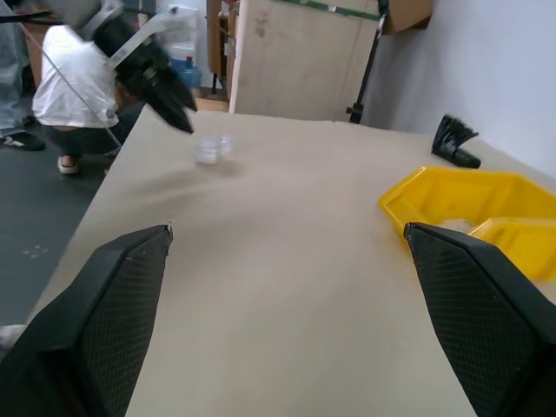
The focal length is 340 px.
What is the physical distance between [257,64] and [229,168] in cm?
86.5

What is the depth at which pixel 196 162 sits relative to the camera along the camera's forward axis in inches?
19.56

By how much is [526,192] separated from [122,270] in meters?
0.495

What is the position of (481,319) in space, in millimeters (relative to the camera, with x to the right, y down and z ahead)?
(41, 22, 68)

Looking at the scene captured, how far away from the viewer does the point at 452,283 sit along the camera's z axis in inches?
3.08

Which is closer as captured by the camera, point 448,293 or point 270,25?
point 448,293

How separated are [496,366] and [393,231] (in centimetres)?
35.1

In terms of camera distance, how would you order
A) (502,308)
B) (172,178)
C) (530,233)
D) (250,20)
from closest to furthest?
(502,308) < (530,233) < (172,178) < (250,20)

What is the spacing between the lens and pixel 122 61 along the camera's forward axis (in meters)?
0.358

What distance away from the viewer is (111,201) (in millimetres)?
379

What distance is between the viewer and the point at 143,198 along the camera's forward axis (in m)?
0.391

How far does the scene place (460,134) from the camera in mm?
687

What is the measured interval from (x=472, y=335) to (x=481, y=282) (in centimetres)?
1.2

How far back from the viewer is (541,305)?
6.0cm

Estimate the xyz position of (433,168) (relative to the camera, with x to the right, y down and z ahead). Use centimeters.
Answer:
(18.6, -4.6, 39.8)

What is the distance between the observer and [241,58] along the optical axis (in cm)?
121.2

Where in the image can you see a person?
(74, 87)

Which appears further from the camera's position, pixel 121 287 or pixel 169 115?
pixel 169 115
